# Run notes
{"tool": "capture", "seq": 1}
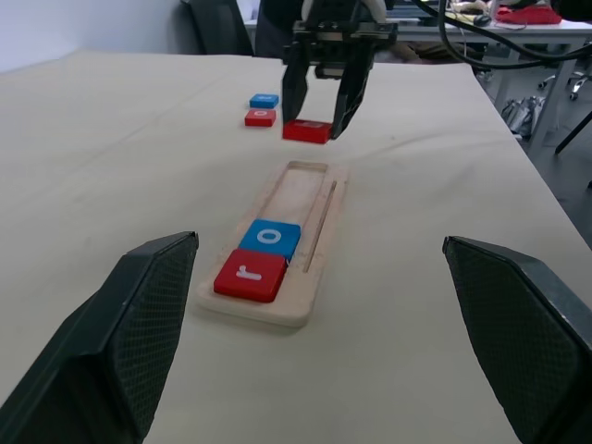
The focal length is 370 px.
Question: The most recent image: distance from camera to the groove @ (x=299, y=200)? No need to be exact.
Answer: The groove @ (x=299, y=200) is at a depth of 0.25 meters.

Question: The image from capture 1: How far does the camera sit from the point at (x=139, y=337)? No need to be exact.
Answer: The camera sees the point at (x=139, y=337) at a depth of 0.06 meters.

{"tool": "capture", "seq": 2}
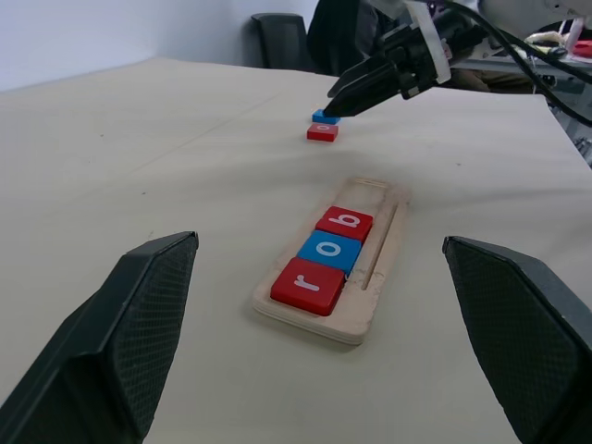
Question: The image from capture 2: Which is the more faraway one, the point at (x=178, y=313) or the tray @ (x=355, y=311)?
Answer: Depth comparison of the point at (x=178, y=313) and the tray @ (x=355, y=311): the farther is the tray @ (x=355, y=311).

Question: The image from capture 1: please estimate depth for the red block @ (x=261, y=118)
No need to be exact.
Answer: The scene depth at the red block @ (x=261, y=118) is 0.35 meters.

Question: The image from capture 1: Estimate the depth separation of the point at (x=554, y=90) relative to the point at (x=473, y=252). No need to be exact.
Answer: The additional distance from the camera to the point at (x=554, y=90), beyond the point at (x=473, y=252), is 1.52 meters.

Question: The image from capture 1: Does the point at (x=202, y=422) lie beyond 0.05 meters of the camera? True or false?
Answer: True

